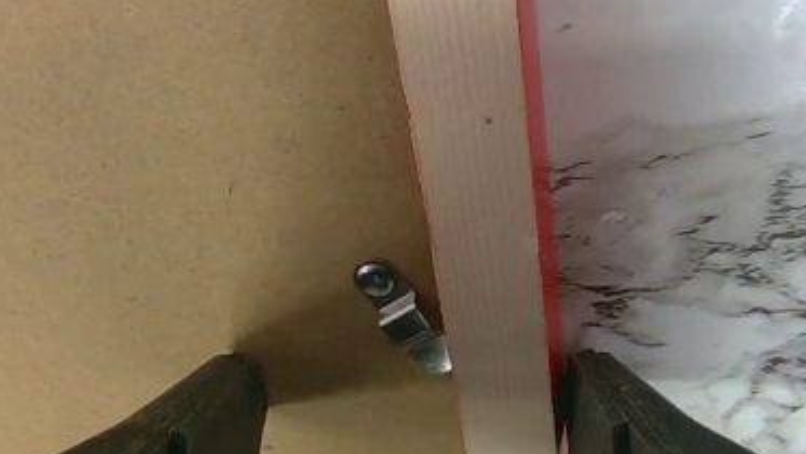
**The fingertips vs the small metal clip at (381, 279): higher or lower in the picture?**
Lower.

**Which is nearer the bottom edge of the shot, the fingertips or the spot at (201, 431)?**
The spot at (201, 431).

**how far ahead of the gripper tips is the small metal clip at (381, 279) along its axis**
~0.9 cm.

